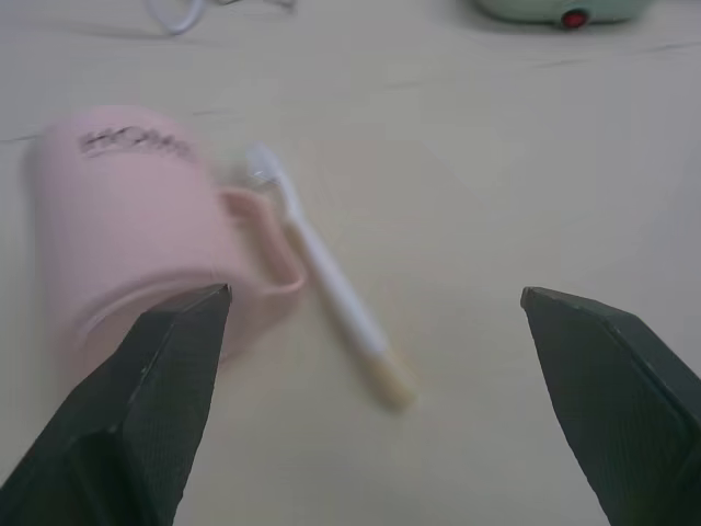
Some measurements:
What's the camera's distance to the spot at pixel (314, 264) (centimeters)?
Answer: I'd estimate 21.1 cm.
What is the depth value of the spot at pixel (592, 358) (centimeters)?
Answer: Estimated at 7.5 cm.
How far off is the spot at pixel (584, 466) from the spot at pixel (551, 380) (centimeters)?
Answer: roughly 1.8 cm
